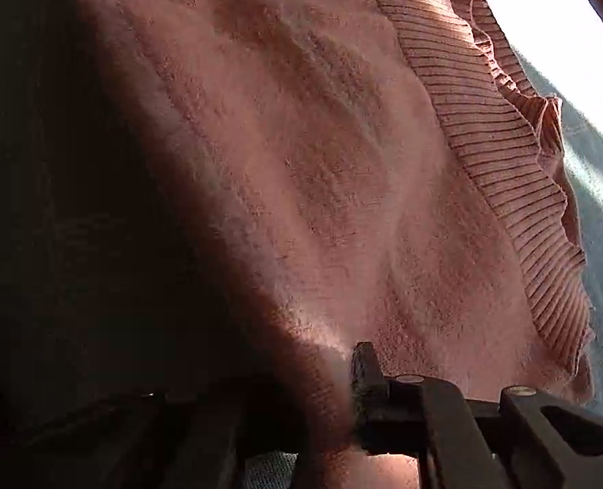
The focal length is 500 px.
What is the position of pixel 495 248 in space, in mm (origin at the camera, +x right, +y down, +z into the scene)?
(91, 2, 230)

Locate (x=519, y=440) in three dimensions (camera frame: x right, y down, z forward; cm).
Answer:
(3.5, 3.2, 7.3)

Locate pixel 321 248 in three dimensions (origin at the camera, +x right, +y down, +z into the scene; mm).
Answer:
(6, 1, 156)

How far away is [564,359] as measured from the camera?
0.240 meters

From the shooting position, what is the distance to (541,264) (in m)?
0.260

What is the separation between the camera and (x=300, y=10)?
0.662ft

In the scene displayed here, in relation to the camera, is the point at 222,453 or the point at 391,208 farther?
the point at 391,208

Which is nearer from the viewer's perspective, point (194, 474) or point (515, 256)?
point (194, 474)

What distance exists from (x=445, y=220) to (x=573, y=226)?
0.157 metres

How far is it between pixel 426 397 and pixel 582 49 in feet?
1.855

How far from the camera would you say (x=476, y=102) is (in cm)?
29.1

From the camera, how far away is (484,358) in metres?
0.193

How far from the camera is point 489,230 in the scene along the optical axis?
235 mm

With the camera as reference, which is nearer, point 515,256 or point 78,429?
point 78,429

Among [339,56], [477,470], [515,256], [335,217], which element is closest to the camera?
[477,470]

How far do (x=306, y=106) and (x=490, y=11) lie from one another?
285 millimetres

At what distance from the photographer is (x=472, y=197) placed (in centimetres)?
24.4

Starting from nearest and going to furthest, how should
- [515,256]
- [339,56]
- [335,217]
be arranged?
1. [335,217]
2. [339,56]
3. [515,256]

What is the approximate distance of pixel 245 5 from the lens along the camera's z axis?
18.9cm

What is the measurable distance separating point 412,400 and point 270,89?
12.1cm

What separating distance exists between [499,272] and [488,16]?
25.7 cm

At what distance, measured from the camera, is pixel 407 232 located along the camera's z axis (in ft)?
0.615

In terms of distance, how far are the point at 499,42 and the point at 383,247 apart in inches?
11.16
